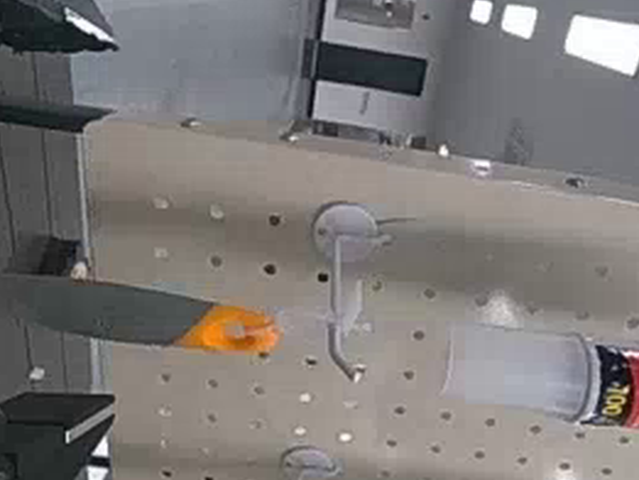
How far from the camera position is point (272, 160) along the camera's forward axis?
26.0 centimetres

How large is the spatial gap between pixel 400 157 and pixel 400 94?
3780mm

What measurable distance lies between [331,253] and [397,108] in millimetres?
3798

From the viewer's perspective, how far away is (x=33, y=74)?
2.191 ft

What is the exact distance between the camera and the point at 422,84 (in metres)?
3.835

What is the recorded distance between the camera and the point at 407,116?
3.918m

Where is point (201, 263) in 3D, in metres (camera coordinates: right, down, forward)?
(-0.062, 0.012, 0.291)

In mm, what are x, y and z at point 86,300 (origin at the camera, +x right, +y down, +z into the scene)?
(-86, 22, 205)

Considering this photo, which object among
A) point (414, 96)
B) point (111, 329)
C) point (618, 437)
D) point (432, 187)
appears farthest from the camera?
point (414, 96)

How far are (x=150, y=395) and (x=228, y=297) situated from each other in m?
0.094

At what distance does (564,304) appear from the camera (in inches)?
11.05

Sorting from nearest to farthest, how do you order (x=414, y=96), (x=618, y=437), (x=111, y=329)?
(x=111, y=329)
(x=618, y=437)
(x=414, y=96)

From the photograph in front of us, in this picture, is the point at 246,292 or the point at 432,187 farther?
the point at 246,292

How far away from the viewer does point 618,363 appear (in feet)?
0.604

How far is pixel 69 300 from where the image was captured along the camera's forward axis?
0.205 m

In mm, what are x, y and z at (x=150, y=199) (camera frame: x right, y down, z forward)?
(-85, -21, 277)

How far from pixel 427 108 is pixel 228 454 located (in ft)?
12.451

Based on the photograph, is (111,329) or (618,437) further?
(618,437)

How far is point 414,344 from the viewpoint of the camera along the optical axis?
30.2 cm

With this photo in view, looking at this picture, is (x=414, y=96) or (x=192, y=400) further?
(x=414, y=96)

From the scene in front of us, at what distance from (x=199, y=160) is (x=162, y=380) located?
14.8 cm

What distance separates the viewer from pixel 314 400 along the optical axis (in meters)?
0.329

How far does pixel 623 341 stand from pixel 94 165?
298 millimetres
